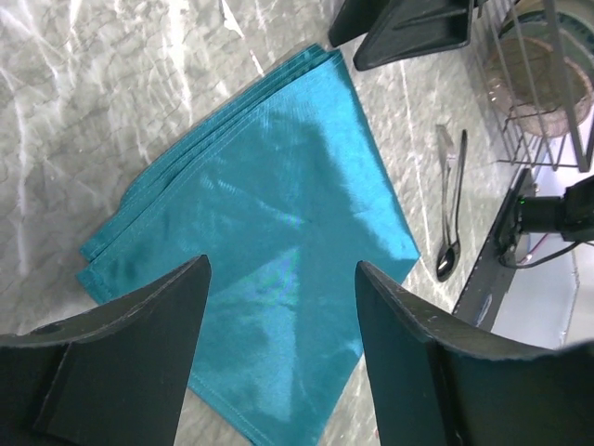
- Quick one: depth of the spot at pixel (120,264)?
- 188 mm
- What's the depth of the spot at pixel (286,268) in this frame?
- 277 mm
- Which is nearer to the camera, would you say: the spot at pixel (543,81) or the spot at pixel (311,363)?
- the spot at pixel (311,363)
- Estimate the distance that separates the spot at pixel (120,264) and the spot at pixel (311,363).
- 174 mm
- Depth check: which is nearer the camera, the spot at pixel (271,139) or the spot at pixel (146,397)?
- the spot at pixel (146,397)
